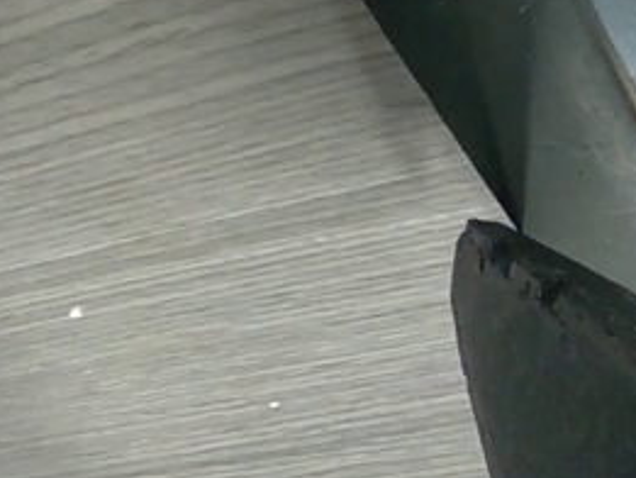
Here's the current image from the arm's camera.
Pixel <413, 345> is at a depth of 19.9 centimeters.
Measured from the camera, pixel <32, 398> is 21.1 centimeters away.
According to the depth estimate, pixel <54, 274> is 18.2 centimeters from the camera.
